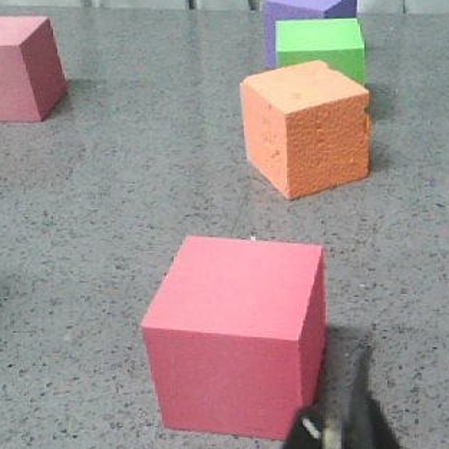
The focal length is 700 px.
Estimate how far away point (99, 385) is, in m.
0.325
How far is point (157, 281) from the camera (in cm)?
38.4
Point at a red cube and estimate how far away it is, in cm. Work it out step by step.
Location: (235, 317)
Edge pixels: (226, 432), (240, 240)
Apparent size = √((240 − 226)² + (432 − 240)²) = 193 px
True size ≈ 8.2 cm
Distance = focal length × true size / apparent size = 700 × 8.2 / 193 = 29.7 cm
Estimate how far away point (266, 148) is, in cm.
45.2
